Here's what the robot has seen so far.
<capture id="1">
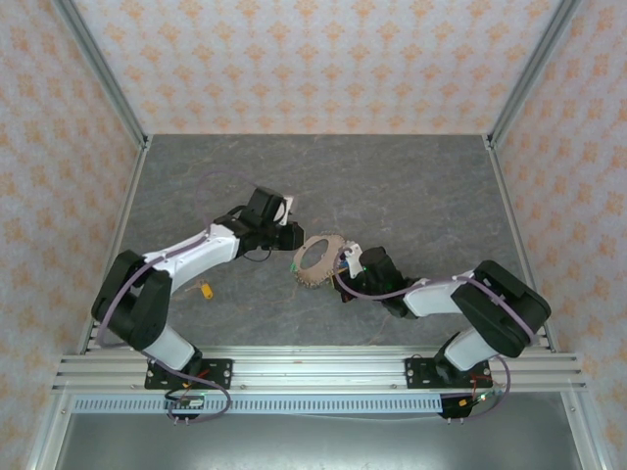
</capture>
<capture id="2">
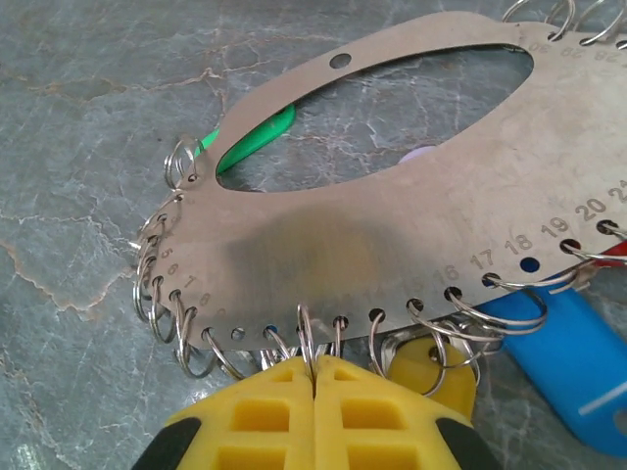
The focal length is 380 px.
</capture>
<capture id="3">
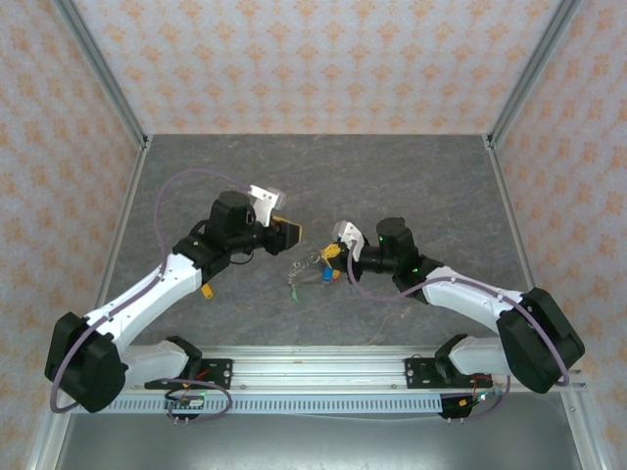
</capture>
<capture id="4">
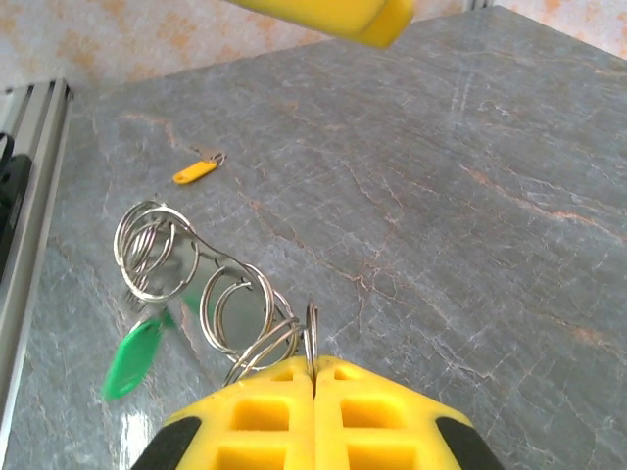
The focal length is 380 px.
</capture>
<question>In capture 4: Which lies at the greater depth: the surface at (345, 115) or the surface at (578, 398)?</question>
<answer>Comparing the surface at (345, 115) with the surface at (578, 398), the object at greater depth is the surface at (345, 115).</answer>
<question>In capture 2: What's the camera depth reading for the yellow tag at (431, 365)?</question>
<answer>The range from the camera to the yellow tag at (431, 365) is 9.5 cm.</answer>
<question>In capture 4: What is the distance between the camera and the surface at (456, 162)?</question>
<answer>The range from the camera to the surface at (456, 162) is 37.6 cm.</answer>
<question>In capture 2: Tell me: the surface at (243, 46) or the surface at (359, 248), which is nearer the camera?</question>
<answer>From the camera's viewpoint, the closer of the surface at (243, 46) and the surface at (359, 248) is the surface at (359, 248).</answer>
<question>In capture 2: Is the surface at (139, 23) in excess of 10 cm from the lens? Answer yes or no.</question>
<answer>Yes.</answer>
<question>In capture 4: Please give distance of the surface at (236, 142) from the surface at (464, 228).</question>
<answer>distance from the surface at (236, 142) to the surface at (464, 228) is roughly 25.8 cm</answer>
